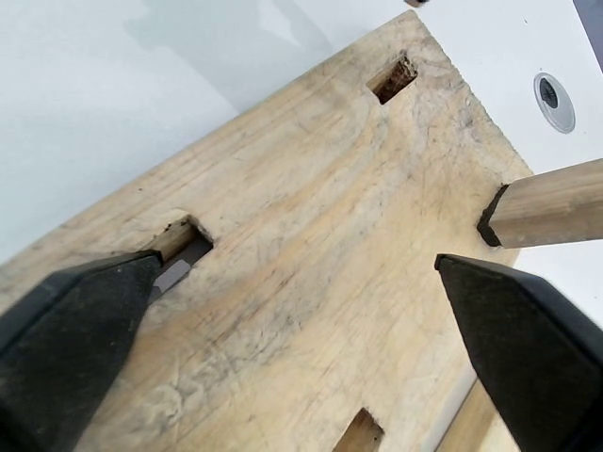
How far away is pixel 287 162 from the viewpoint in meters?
0.11

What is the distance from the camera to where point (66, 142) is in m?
0.10

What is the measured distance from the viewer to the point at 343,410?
10.2 cm

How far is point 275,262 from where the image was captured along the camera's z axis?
104 mm

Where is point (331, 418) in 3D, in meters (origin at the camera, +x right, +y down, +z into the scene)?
(0.011, 0.061, 0.099)

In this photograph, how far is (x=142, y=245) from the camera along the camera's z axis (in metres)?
0.09

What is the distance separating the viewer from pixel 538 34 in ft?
0.87

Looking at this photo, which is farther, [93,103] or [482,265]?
[93,103]

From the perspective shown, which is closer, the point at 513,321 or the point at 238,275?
the point at 513,321

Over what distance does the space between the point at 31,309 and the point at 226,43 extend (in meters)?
0.13

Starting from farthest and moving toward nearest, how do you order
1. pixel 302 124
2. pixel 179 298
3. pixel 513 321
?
pixel 302 124, pixel 179 298, pixel 513 321

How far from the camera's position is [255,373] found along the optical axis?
9.3cm

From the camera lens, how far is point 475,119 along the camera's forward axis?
0.522ft

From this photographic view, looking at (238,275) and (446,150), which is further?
(446,150)

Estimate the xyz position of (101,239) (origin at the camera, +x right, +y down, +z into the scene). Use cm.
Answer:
(-6.1, -0.1, 8.8)

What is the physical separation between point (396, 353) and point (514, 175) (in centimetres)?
12.8

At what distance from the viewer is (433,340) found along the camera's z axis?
123 millimetres

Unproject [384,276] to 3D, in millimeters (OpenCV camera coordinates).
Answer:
(36, 15, 120)

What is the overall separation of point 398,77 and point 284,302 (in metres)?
0.13

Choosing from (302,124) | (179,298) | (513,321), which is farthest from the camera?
(302,124)

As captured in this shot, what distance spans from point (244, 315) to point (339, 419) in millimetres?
50

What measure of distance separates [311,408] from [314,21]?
0.18 meters

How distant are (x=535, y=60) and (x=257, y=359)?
338mm
